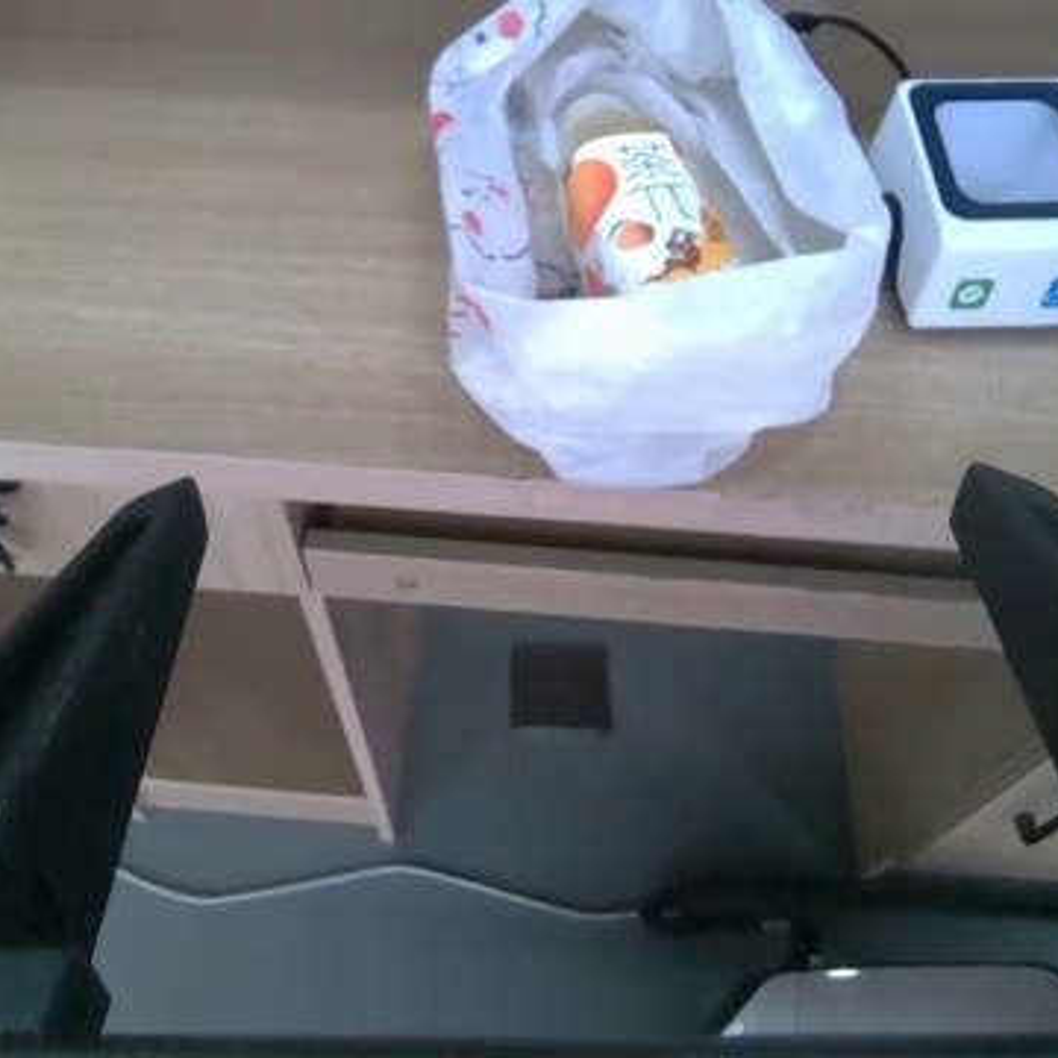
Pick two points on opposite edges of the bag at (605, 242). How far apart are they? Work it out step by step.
Real size ≈ 17.2 cm
Opposite edges: (451, 242), (886, 242)
Size in pixels = 886 − 451 = 435 px
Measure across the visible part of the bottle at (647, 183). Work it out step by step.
Real size ≈ 5.6 cm
Opposite edges: (569, 205), (691, 172)
Size in pixels = √((691 − 569)² + (205 − 172)²) = 126 px
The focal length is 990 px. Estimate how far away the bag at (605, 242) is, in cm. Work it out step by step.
Distance = focal length × real size / size in pixels = 990 × 17.2 / 435 = 39.1 cm
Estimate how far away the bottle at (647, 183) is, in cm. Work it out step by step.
Distance = focal length × real size / size in pixels = 990 × 5.6 / 126 = 44.0 cm
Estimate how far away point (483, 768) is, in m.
1.081
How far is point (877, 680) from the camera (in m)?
1.019
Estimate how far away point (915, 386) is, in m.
0.457
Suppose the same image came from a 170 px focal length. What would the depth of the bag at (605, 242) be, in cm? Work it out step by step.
Distance = focal length × real size / size in pixels = 170 × 17.2 / 435 = 6.7 cm
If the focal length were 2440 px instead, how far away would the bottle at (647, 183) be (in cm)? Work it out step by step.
Distance = focal length × real size / size in pixels = 2440 × 5.6 / 126 = 108.4 cm
